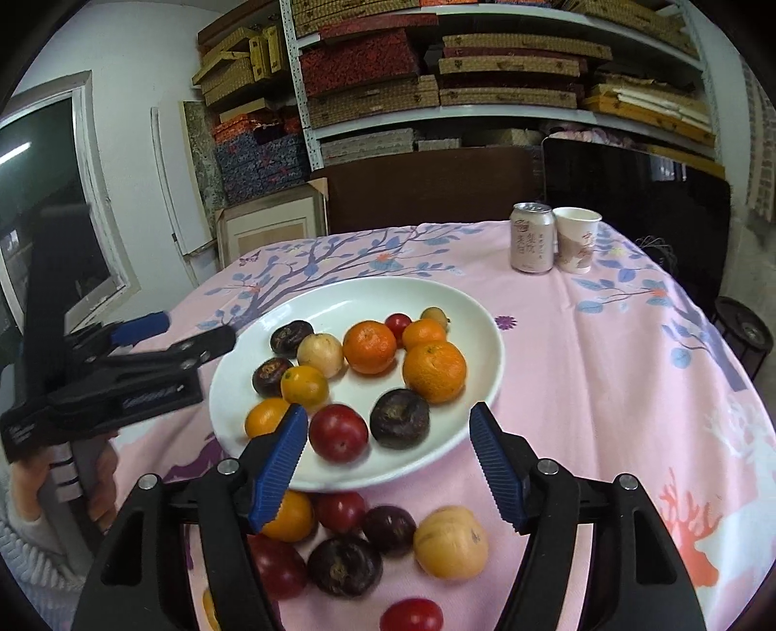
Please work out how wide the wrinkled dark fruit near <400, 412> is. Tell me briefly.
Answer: 39 mm
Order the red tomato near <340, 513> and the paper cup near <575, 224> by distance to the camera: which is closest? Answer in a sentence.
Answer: The closer one is the red tomato.
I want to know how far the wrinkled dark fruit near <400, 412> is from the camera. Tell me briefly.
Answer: 190 mm.
